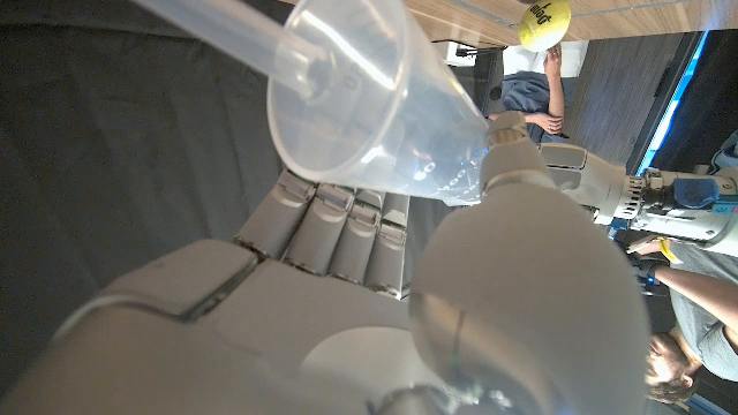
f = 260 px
Q1. Work out how far the spot at (73, 118) is from the camera's viewpoint. I need it in mm. No need to be exact. Number only.
A1. 400

Q2. What is the depth value of the spot at (449, 35)? I need it in mm. No need to be exact. Number only.
A2. 672

Q3. Seen from the camera, which is farther off, the spot at (171, 58) or the spot at (669, 136)?
A3. spot at (669, 136)

Q4. I'm wondering how far the spot at (195, 137) is from the spot at (171, 58). I need it in mm. No need to be exact. Number only.
A4. 124

Q5. What's the camera's distance to the spot at (183, 84)? I need it in mm. No need to be exact. Number only.
A5. 460

Q6. Straight-line distance, the spot at (248, 122) to the spot at (449, 35)? I need it in mm. No need to be exact. Number only.
A6. 545

